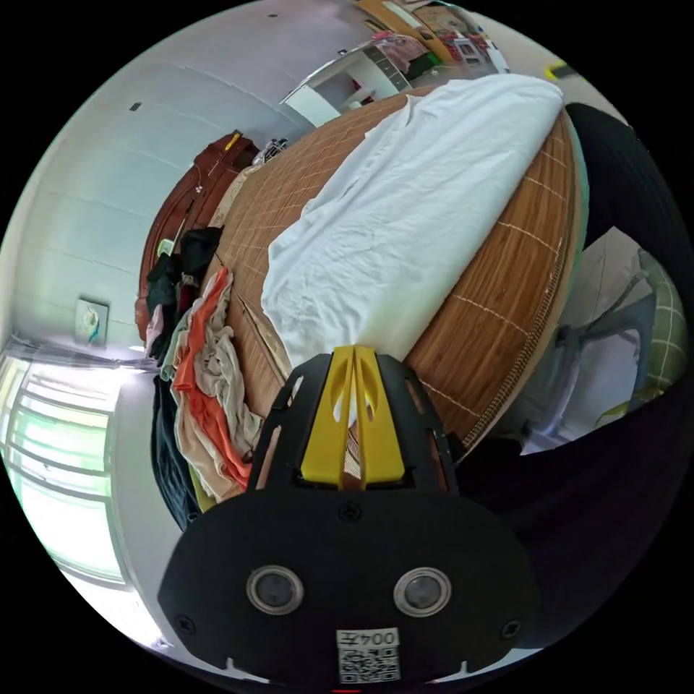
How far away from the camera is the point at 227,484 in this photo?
0.955ft

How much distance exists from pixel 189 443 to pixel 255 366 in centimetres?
24.3

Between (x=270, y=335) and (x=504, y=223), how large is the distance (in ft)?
1.212

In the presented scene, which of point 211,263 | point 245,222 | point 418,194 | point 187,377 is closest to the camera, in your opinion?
point 418,194

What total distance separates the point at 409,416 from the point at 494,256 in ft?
0.412

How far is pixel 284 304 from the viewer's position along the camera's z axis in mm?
317

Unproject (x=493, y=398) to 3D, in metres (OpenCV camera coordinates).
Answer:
(0.092, 0.029, 0.111)

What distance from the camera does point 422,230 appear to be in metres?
0.165

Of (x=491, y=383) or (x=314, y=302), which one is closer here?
(x=491, y=383)

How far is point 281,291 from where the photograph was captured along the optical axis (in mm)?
338

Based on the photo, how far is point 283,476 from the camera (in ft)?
0.190

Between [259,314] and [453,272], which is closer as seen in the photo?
[453,272]

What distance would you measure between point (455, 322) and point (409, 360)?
4.3cm

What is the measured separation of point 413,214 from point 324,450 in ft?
0.750

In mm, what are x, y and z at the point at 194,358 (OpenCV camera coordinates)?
(-399, 13, 430)

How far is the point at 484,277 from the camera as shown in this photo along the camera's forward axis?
0.117 meters

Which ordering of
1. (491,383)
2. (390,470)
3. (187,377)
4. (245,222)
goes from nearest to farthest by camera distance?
(390,470) → (491,383) → (187,377) → (245,222)

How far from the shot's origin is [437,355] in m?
0.133

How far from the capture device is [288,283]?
332mm

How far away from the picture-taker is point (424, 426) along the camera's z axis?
0.249 feet

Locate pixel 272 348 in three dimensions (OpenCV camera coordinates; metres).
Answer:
(-0.136, -0.010, 0.341)

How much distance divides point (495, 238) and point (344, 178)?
0.326 metres
